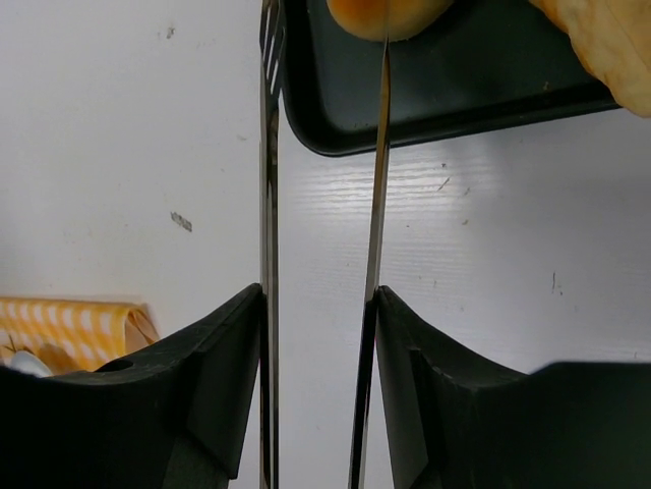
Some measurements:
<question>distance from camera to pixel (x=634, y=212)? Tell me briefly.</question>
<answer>About 0.198 m.</answer>
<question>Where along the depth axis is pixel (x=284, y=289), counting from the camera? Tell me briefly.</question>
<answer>Looks like 0.332 m.</answer>
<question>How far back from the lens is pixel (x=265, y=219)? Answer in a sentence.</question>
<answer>That's 0.319 m.</answer>
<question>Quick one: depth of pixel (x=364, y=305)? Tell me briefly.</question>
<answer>Roughly 0.289 m from the viewpoint.</answer>
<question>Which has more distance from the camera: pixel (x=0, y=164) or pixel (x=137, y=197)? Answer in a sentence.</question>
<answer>It would be pixel (x=0, y=164).</answer>
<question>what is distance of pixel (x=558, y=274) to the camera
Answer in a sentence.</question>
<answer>I'd say 0.222 m.</answer>
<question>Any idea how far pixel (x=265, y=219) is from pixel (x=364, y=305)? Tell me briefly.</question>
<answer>Looks like 0.104 m.</answer>
